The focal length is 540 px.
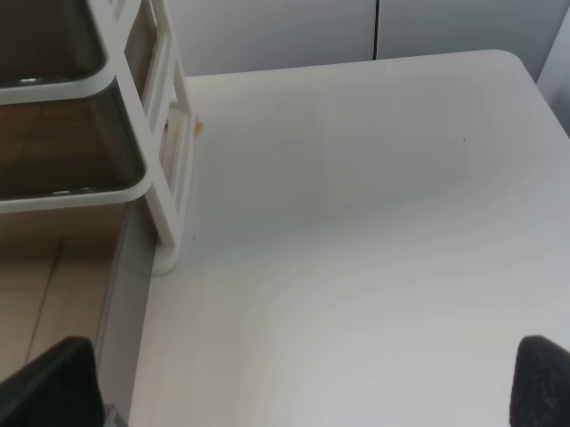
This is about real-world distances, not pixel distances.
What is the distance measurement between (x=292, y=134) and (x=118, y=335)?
0.280 m

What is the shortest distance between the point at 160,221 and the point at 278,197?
11.8 centimetres

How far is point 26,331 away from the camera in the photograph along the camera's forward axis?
41.4cm

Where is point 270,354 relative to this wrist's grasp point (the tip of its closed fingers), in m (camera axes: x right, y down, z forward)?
(-0.015, 0.075, 0.288)

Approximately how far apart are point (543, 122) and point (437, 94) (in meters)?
0.110

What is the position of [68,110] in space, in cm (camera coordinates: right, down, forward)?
(-13.8, -6.5, 34.6)

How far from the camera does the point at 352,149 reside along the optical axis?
0.547m

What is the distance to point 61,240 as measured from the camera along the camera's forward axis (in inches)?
18.28

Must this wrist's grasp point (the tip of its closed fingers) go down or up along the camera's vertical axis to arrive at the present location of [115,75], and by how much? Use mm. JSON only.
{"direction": "up", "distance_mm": 116}

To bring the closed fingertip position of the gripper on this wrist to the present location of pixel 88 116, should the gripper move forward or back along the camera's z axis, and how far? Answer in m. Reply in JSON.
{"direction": "forward", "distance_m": 0.228}

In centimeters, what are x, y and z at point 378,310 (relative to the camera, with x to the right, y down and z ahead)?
(7.2, 7.6, 42.8)

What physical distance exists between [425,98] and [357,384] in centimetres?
33.7

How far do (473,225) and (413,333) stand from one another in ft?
0.403

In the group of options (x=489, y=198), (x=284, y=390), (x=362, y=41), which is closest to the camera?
(x=284, y=390)

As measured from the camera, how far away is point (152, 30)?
0.501 meters

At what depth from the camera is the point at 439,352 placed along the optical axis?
40.4 centimetres

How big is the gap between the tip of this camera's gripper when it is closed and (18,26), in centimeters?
27.1

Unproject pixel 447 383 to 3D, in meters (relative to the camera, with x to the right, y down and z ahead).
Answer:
(0.114, 0.121, 0.389)

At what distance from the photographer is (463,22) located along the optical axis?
2.257 feet

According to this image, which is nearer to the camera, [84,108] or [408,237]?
[84,108]

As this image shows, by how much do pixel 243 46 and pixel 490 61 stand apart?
0.301 m

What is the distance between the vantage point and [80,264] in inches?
17.69

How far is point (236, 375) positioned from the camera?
0.398 meters

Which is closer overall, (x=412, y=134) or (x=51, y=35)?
(x=51, y=35)

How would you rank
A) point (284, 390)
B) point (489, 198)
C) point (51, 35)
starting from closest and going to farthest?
point (51, 35) < point (284, 390) < point (489, 198)

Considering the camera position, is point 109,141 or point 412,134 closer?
point 109,141

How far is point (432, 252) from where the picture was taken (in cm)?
46.2
